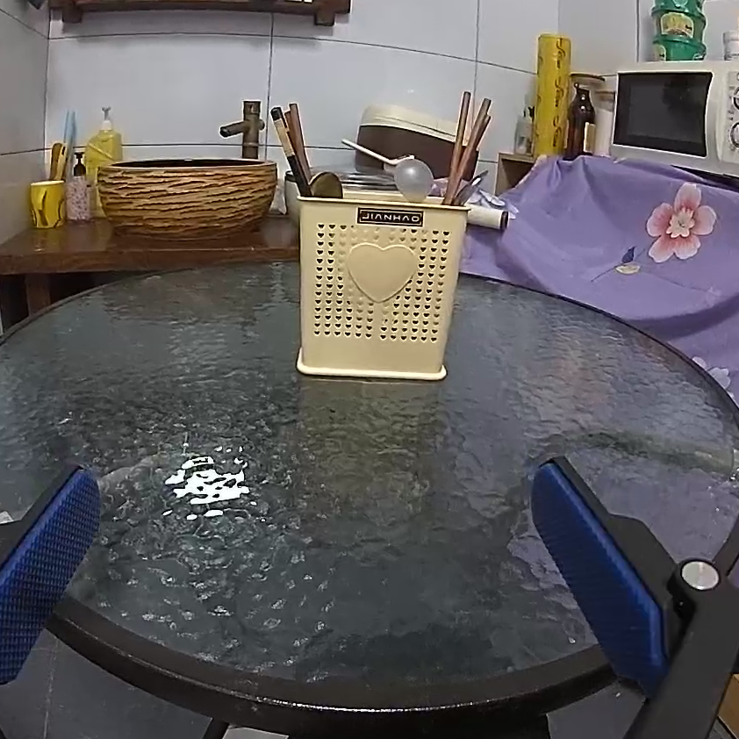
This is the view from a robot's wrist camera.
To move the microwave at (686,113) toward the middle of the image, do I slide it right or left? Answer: left
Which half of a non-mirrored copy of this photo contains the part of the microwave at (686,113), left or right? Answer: right
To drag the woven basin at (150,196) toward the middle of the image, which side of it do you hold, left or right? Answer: right
